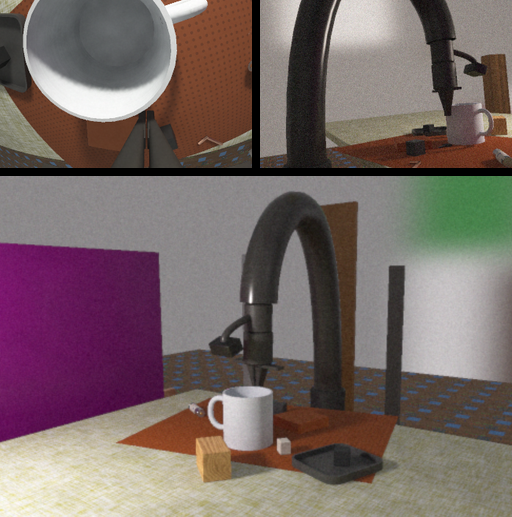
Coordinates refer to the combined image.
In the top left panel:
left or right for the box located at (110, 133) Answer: left
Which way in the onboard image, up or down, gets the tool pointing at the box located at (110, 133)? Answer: down
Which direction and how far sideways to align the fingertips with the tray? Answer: left: 198mm
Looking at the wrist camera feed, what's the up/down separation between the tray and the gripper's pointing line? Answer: up: 58mm
